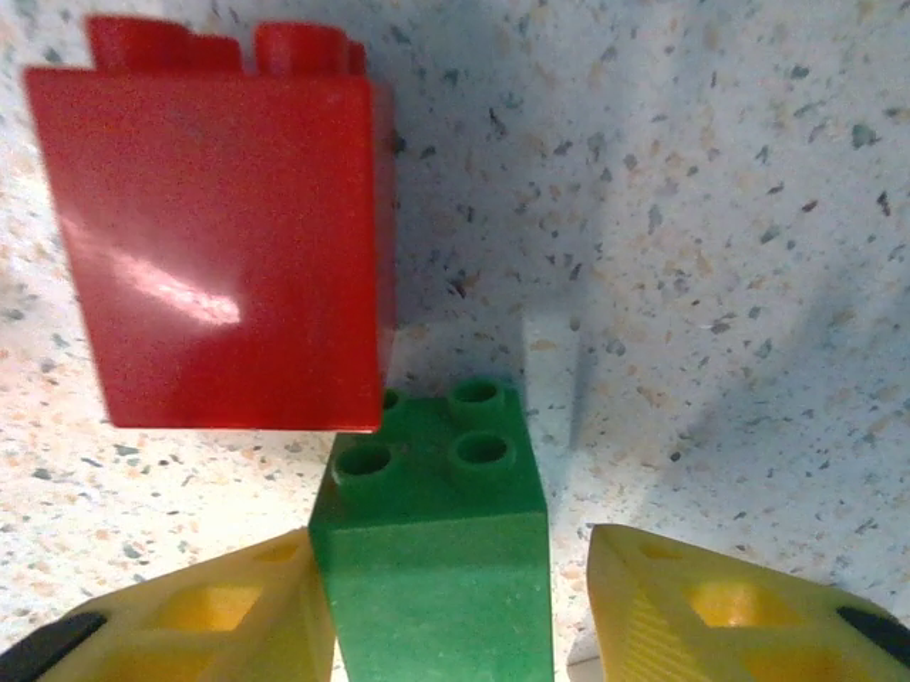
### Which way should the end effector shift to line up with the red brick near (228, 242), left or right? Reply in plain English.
To line up with the red brick near (228, 242), the gripper must shift left.

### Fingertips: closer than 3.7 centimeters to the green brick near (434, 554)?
Yes.

